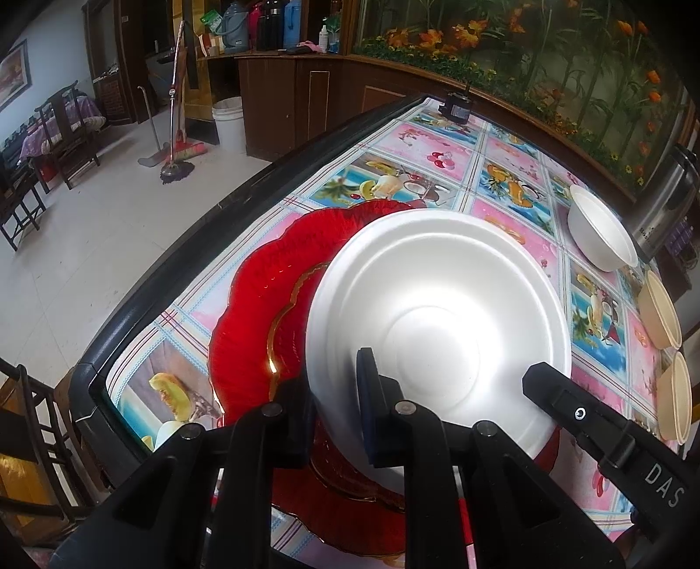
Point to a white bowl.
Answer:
(603, 231)

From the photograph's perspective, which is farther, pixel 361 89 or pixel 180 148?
pixel 180 148

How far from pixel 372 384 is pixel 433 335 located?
68mm

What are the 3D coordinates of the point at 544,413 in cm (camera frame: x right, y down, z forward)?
(10.3, 6.2, 9.2)

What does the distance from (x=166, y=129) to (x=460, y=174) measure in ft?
9.494

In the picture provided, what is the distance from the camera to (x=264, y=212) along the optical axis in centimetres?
22.8

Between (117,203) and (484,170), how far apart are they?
2.015 m

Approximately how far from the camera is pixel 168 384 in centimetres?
13.5

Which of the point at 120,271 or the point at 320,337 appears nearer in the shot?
the point at 320,337

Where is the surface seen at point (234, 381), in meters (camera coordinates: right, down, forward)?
(-0.045, 0.041, 0.107)

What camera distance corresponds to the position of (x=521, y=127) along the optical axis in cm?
84.6

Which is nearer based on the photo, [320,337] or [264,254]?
[320,337]

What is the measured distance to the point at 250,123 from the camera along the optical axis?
4.589 feet

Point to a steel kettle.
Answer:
[665,205]

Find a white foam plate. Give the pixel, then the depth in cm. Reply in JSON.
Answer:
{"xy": [437, 315], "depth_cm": 14.7}

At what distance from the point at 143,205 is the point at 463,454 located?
1851 mm

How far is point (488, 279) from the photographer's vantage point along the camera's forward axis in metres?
0.135

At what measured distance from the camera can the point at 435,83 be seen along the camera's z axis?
921 mm

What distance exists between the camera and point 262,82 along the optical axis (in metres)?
1.132

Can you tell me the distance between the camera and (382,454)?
0.064 m
